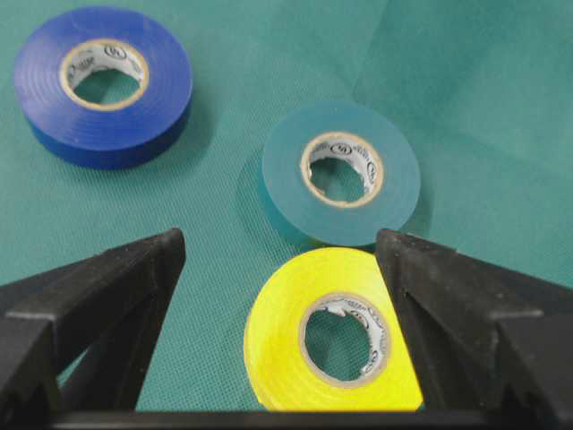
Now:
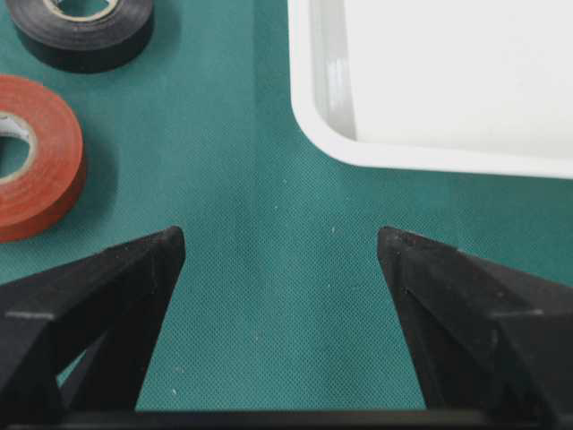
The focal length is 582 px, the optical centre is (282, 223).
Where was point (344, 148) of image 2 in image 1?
out of view
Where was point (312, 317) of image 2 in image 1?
out of view
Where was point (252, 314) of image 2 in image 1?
out of view
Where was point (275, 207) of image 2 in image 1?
out of view
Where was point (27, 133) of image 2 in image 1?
out of view
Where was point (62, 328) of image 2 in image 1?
on the gripper
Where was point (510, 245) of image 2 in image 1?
out of view
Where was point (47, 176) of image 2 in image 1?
out of view
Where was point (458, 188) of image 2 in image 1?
out of view
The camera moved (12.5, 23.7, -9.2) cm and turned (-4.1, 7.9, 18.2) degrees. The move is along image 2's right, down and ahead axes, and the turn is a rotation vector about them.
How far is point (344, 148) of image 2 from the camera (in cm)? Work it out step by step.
Match in image 1: out of view, so can't triangulate
Depth ≈ 25.2 cm
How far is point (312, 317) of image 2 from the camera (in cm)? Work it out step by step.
Match in image 1: out of view, so can't triangulate
Depth ≈ 26.2 cm
